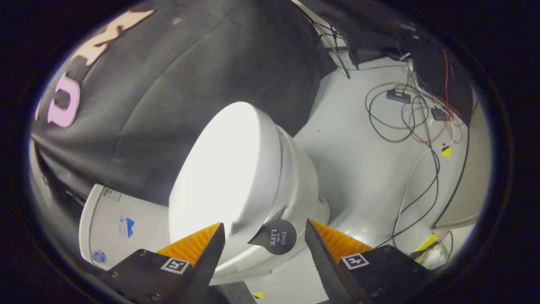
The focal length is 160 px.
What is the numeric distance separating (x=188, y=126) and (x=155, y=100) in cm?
19.7

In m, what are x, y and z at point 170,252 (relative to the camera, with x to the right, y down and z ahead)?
(-0.068, 0.076, 0.070)

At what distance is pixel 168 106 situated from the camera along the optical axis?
0.498 m

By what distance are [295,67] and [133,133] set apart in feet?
2.558

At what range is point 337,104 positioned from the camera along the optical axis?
750 millimetres

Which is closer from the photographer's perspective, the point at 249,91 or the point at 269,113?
the point at 249,91

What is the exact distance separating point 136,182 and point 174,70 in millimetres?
629

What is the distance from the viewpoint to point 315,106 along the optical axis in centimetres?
85.3

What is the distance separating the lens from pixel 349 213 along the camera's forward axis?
41.9 centimetres

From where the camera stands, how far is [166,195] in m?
0.704

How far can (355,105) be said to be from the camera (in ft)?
2.169

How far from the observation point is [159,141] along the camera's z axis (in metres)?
0.550

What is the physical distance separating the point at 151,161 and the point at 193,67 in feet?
1.617

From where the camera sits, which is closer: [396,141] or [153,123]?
[396,141]

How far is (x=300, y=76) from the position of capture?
68.3 centimetres

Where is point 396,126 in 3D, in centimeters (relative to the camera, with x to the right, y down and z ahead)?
(49.0, -12.9, 46.3)

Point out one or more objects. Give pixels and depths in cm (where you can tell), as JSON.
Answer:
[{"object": "bowl", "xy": [301, 186]}, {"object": "pale floor", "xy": [362, 164], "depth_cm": 49.9}, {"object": "toilet lid", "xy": [224, 171]}, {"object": "black cloth wall", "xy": [183, 77], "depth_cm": 46.3}]
